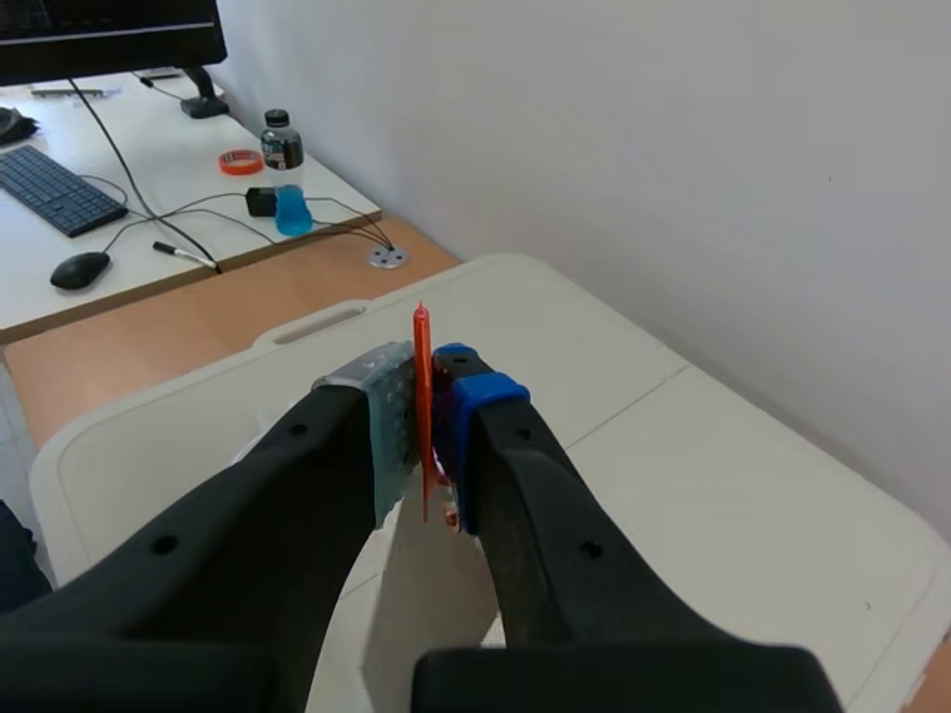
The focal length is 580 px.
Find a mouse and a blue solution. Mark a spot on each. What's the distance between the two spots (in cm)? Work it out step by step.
Mouse: pixel (78, 271), depth ≈ 94.1 cm
Blue solution: pixel (294, 222), depth ≈ 109.5 cm
Offset across the image ≈ 32.9 cm
Depth offset = 109.5 - 94.1 = 15.4 cm
Straight-line distance = √(offset across the image² + depth offset²) = √(32.9² + 15.4²) = 36.3 cm
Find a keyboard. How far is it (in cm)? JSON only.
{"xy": [75, 207], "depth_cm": 109.3}
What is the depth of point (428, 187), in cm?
106.7
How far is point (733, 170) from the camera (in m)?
0.62
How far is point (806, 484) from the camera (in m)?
0.49
